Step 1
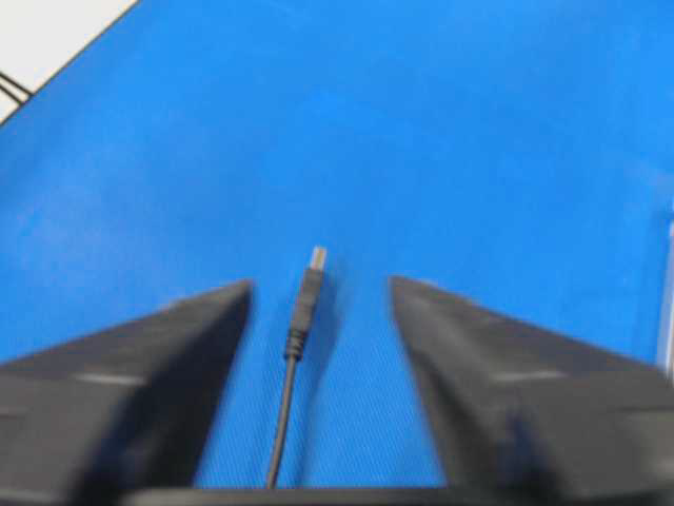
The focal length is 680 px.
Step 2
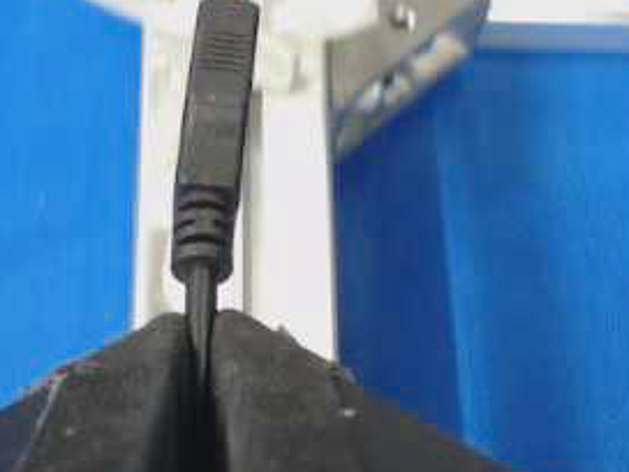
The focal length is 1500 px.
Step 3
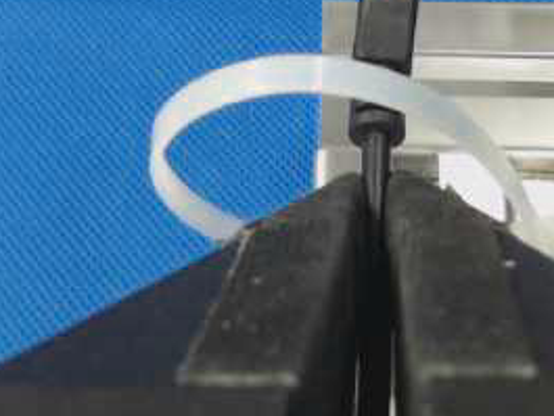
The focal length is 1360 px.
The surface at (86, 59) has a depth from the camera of 23.3 cm.
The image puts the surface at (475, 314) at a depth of 9.6 cm.
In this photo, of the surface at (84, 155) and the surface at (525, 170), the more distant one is the surface at (84, 155).
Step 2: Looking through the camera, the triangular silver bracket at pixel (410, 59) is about 23.5 cm away.
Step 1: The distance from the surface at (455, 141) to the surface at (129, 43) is 15.9 cm.
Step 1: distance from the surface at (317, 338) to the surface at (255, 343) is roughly 2.2 cm
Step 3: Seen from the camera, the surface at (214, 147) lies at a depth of 22.4 cm.
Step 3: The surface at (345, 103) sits 19.6 cm from the camera.
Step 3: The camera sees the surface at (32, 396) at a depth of 8.1 cm.
